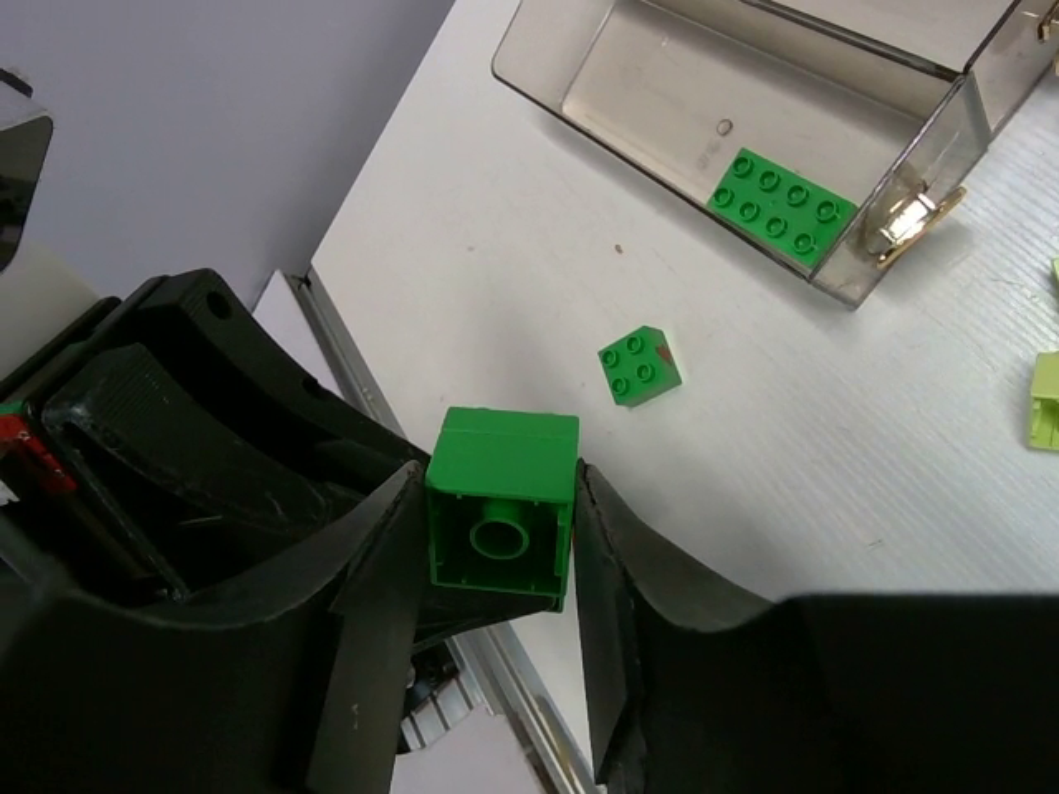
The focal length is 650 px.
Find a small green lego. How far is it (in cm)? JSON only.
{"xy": [502, 472], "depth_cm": 14.0}
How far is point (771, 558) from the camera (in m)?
0.304
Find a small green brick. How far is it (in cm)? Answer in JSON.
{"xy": [641, 371], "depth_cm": 33.3}
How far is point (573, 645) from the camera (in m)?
0.375
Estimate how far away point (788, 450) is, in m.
0.301
